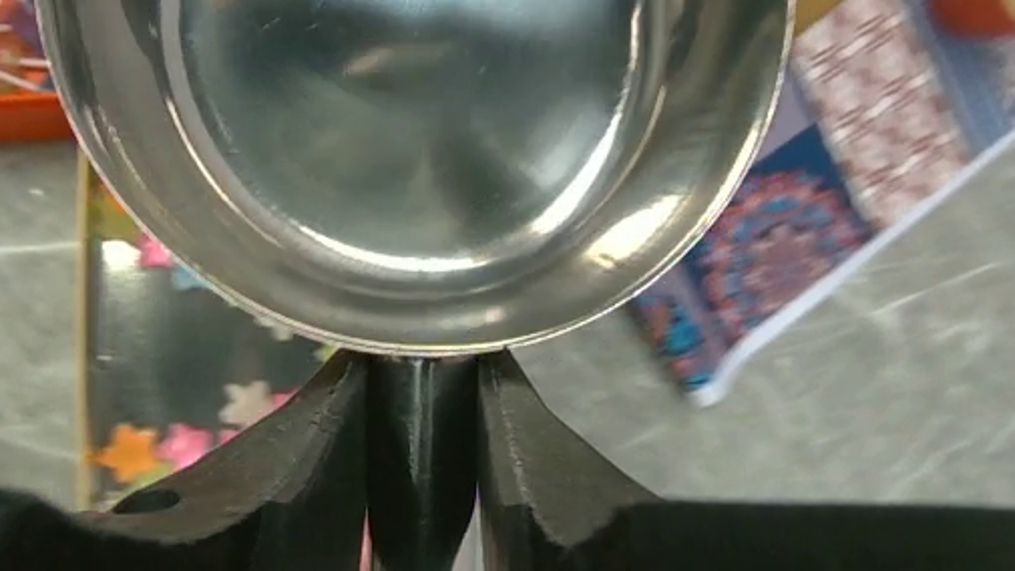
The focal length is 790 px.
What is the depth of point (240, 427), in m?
0.33
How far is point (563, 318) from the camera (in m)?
0.13
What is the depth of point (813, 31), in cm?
43.5
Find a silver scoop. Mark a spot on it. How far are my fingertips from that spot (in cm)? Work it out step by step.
Where the fingertips would meet: pixel (425, 359), depth ≈ 14.9 cm
Silver scoop: pixel (423, 55), depth ≈ 14.8 cm
Forward = object depth - fingertip depth = 14.8 - 14.9 = -0.1 cm
Right of the fingertips ≈ 0.0 cm
Down from the fingertips ≈ -5.7 cm
Total distance = √(forward² + right² + down²) = √((-0.1)² + 0.0² + (-5.7)²) = 5.7 cm
